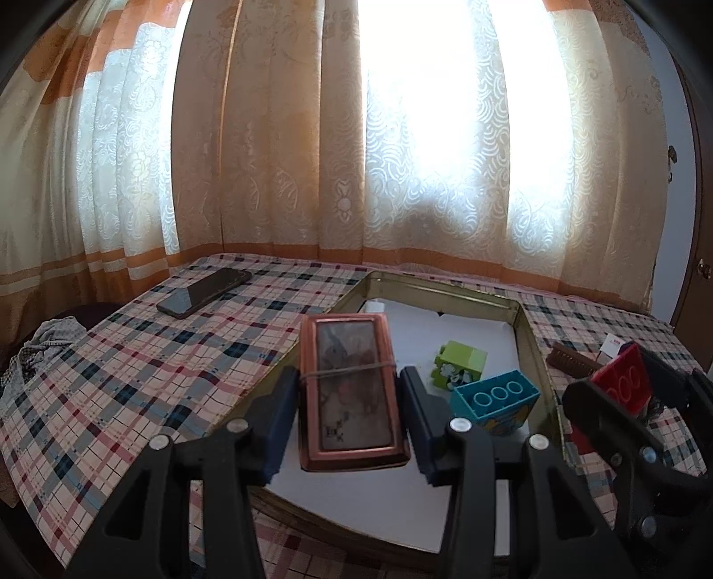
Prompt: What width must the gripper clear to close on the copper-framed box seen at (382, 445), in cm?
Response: around 3.9 centimetres

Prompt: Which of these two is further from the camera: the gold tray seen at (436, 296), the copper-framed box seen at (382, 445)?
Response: the gold tray

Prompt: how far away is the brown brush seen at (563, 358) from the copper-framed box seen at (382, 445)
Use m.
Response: around 0.275 metres

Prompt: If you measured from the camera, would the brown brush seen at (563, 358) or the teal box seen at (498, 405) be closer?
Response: the teal box

